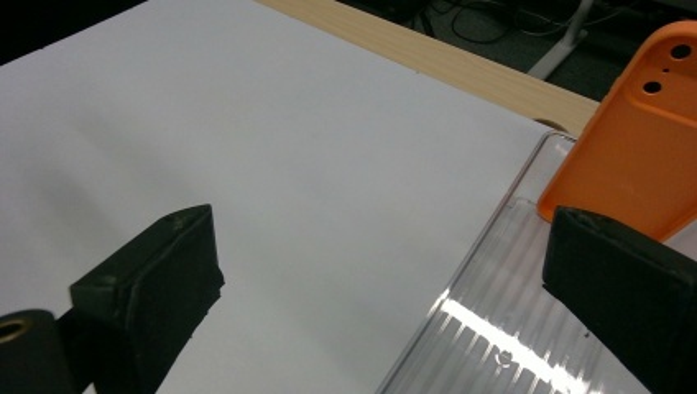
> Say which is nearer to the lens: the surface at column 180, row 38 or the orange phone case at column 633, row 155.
the orange phone case at column 633, row 155
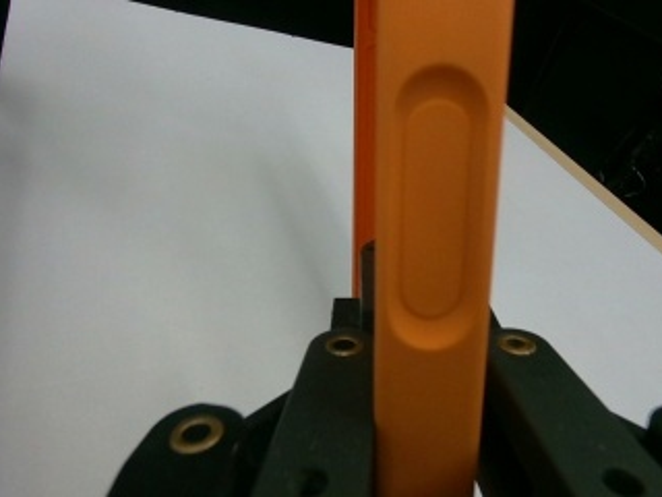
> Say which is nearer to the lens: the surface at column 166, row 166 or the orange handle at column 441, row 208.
the orange handle at column 441, row 208
